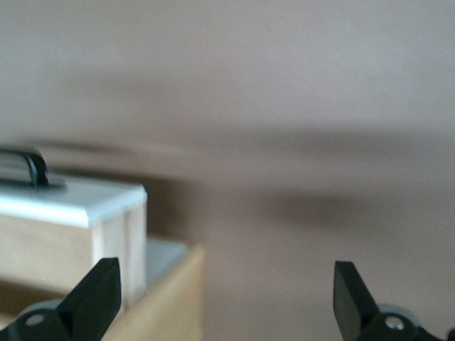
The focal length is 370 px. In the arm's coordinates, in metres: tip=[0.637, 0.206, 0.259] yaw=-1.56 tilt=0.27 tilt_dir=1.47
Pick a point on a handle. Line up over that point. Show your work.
Handle: at (36, 162)
Spot straight below the gripper: (304, 168)
Offset right in the picture ≈ -0.222 m
Offset up in the picture ≈ 0.024 m
Picture right, in the arm's axes = (cos(yaw), sin(yaw)) = (cos(-1.56), sin(-1.56)) = (0.011, -1.000)
Picture up, in the arm's axes = (-sin(yaw), cos(yaw)) = (1.000, 0.011)
Move = offset right × picture right + offset up × picture up = -0.222 × (0.011, -1.000) + 0.024 × (1.000, 0.011) = (0.022, 0.222) m
Target = tip + move = (0.637, 0.206) + (0.022, 0.222) = (0.659, 0.428) m
Distance to move = √(0.022² + 0.222²) = 0.223 m
Lined up to begin with (within 0.02 m)? 0.223 ≥ 0.02, so no
